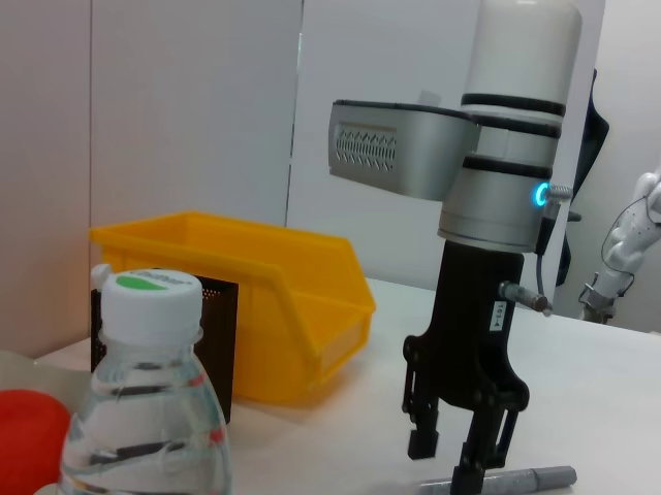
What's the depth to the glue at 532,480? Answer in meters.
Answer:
~0.418 m.
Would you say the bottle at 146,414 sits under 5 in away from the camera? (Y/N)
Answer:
N.
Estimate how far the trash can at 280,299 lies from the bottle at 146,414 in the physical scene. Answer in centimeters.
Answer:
~26.9 cm.
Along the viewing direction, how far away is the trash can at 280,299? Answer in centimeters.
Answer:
~47.4 cm.
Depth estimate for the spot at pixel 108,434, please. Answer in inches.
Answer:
~8.1 in.
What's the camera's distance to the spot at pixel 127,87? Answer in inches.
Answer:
~24.0 in.
